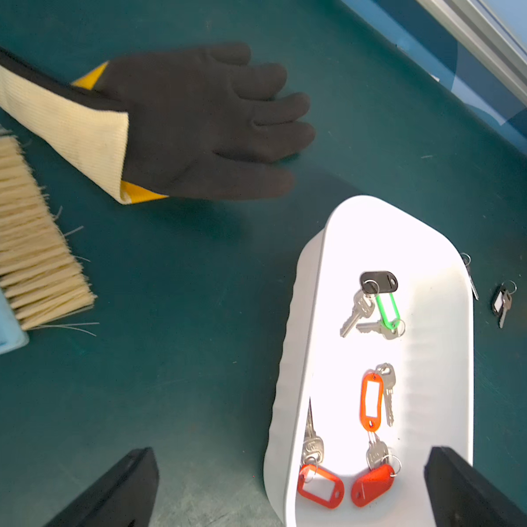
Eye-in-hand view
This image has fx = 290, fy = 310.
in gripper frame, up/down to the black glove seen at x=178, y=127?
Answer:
I'd say 8.4 cm up.
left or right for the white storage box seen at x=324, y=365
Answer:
I'd say right.
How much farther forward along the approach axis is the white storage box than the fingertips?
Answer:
The white storage box: 13.1 cm.
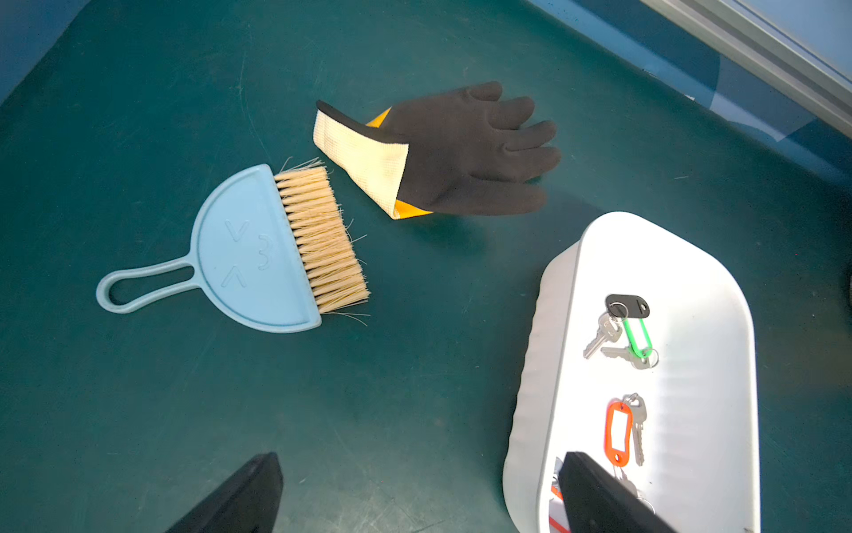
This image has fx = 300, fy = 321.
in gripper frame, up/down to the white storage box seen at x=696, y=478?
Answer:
I'd say 13.3 cm down.
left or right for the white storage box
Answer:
I'd say right.
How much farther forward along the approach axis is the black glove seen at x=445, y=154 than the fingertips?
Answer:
The black glove seen at x=445, y=154: 20.2 cm.
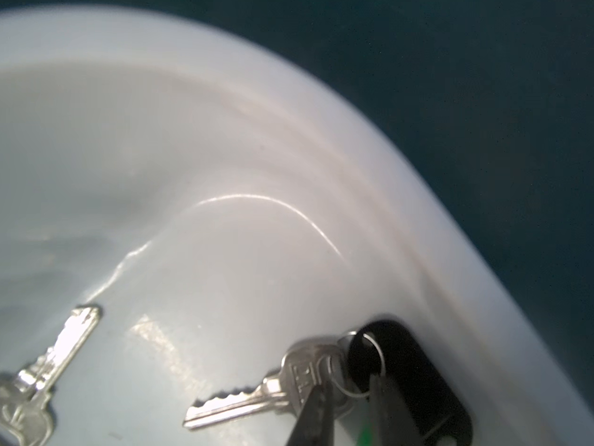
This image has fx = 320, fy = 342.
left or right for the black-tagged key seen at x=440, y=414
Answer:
I'd say right.
